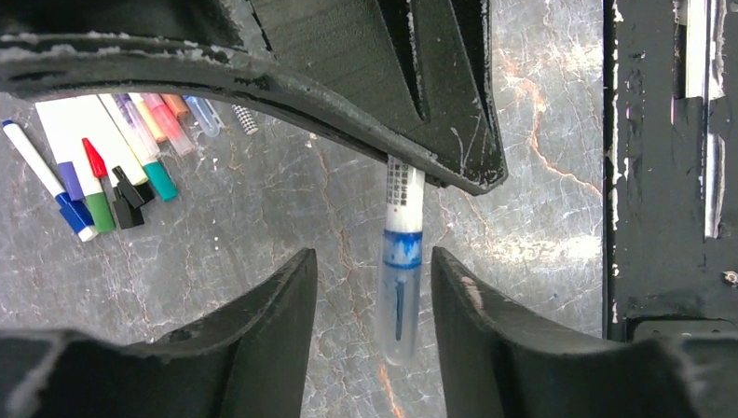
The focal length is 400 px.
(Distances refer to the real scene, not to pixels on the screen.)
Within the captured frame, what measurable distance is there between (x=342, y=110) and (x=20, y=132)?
357 mm

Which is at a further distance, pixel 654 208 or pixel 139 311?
pixel 139 311

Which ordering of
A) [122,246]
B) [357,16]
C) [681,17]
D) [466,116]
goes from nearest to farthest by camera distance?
1. [357,16]
2. [466,116]
3. [681,17]
4. [122,246]

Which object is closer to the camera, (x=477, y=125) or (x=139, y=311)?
(x=477, y=125)

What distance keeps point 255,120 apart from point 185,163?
0.07 metres

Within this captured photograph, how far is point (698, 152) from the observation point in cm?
27.2

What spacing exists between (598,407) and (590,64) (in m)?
0.29

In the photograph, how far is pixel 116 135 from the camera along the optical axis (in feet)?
0.98

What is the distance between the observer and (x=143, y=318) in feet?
1.08

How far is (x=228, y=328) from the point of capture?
0.08m

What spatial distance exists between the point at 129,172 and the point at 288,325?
26.2 cm

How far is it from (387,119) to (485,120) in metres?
0.03

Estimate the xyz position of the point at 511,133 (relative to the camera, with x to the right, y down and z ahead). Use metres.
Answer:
(0.102, -0.054, 0.286)

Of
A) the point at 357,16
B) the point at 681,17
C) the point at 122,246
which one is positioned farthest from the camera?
the point at 122,246

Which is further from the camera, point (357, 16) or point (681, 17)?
point (681, 17)

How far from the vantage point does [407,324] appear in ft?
0.40

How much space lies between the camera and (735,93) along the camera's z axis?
26.5cm

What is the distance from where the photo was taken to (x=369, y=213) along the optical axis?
302 mm

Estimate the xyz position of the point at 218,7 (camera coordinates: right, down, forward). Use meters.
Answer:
(-0.025, -0.033, 0.066)

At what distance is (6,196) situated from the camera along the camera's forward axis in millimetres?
332

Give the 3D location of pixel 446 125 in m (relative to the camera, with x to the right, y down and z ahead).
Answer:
(0.021, -0.022, 0.107)

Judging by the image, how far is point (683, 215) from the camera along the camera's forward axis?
0.28m

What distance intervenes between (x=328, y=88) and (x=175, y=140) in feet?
0.84
